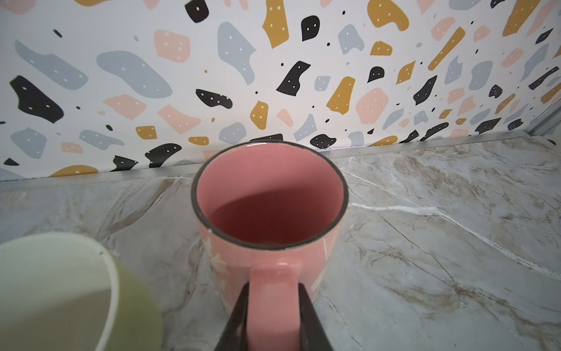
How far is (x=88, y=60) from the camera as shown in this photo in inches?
7.21

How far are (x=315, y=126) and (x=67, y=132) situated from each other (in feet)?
1.03

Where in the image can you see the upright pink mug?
[270, 213]

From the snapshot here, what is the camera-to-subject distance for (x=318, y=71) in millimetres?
251

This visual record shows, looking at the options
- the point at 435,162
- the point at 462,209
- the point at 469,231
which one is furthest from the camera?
the point at 435,162

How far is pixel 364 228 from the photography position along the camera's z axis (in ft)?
0.80

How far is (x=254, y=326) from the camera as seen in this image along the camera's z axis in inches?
2.64

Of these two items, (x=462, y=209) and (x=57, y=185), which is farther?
(x=462, y=209)

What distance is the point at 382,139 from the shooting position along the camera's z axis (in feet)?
1.24

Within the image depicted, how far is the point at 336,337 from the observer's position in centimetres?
17.6

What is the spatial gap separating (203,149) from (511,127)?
69.1 cm

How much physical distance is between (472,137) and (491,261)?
0.32 m

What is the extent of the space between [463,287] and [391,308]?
0.10 meters

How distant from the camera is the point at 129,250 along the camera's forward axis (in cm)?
19.8

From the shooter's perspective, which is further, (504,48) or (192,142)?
(504,48)

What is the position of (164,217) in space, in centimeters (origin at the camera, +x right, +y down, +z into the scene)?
(-12.7, 3.5, 22.3)

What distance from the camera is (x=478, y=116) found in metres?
0.40

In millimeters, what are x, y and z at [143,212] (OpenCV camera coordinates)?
(-151, 30, 223)
